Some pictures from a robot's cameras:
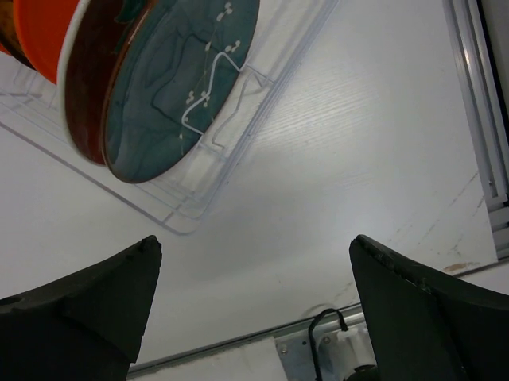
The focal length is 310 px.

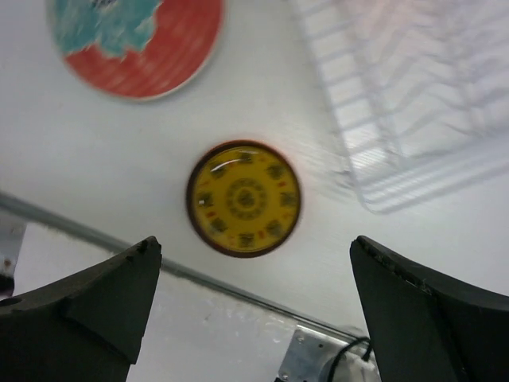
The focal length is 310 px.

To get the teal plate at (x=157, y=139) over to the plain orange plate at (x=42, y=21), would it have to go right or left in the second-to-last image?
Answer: Left
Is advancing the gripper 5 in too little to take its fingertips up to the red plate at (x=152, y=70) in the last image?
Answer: Yes
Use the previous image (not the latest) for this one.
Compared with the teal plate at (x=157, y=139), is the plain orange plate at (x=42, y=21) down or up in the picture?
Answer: Up
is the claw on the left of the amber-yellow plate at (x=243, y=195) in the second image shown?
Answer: No
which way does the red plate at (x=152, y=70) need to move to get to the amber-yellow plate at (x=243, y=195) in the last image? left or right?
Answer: Right
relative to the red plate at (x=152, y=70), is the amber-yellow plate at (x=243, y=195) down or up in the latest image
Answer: Down
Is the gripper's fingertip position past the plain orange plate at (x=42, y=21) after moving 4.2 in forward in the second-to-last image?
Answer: No
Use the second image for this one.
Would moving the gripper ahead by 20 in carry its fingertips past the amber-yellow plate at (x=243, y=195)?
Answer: Yes
